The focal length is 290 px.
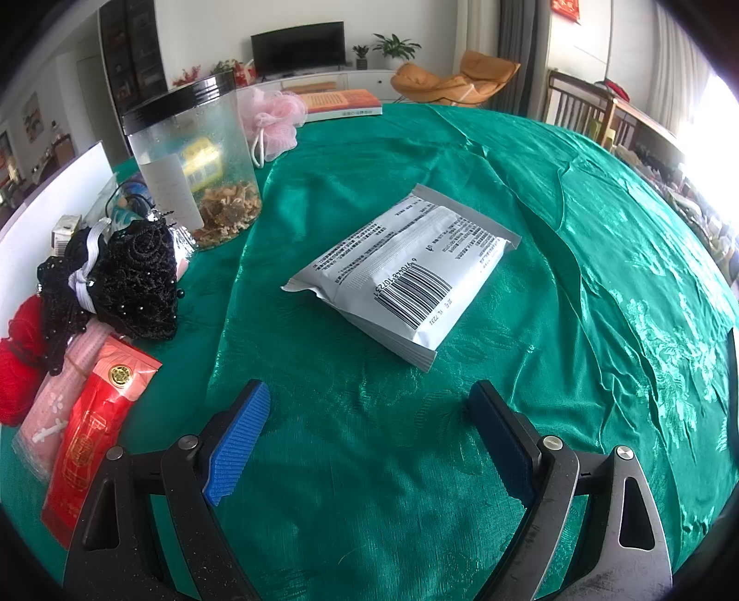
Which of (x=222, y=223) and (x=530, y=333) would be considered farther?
(x=222, y=223)

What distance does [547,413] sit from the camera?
0.104 meters

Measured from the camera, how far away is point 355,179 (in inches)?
9.18

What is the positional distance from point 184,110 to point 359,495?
0.710ft

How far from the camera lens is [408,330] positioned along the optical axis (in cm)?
11.8

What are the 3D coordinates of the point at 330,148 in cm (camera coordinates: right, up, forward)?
(-3.9, 17.6, 28.4)

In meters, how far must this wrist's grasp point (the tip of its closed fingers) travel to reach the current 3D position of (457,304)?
0.057

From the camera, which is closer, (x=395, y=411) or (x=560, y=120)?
(x=395, y=411)

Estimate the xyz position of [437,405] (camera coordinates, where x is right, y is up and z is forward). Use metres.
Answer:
(0.030, -0.042, 0.113)

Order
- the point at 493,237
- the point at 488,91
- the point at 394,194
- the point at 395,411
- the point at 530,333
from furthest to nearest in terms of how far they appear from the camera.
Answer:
1. the point at 488,91
2. the point at 394,194
3. the point at 493,237
4. the point at 530,333
5. the point at 395,411

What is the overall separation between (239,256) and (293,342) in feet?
0.270

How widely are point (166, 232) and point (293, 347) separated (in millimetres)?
94

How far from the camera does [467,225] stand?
0.546 ft

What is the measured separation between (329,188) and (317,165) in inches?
2.16

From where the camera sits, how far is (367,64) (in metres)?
1.970

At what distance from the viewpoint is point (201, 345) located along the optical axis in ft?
0.443

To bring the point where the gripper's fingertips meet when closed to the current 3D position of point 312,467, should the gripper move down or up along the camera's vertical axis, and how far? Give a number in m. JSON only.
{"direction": "down", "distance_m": 0.026}

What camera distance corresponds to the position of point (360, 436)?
10.6 centimetres

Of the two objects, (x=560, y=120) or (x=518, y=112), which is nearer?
(x=560, y=120)

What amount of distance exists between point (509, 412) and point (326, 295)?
3.71 inches

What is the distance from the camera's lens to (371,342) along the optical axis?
0.134 meters

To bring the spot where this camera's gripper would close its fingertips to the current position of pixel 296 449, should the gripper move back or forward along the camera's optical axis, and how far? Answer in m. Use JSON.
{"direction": "back", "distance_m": 0.027}

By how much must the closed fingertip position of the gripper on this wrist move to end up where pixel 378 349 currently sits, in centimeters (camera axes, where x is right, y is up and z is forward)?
(0.5, 1.7, 0.2)

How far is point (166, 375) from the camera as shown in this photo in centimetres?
12.3

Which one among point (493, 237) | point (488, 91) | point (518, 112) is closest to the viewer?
point (493, 237)

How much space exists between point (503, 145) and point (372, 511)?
16.05 inches

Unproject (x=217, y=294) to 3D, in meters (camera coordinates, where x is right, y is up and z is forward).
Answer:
(-0.090, 0.007, 0.156)
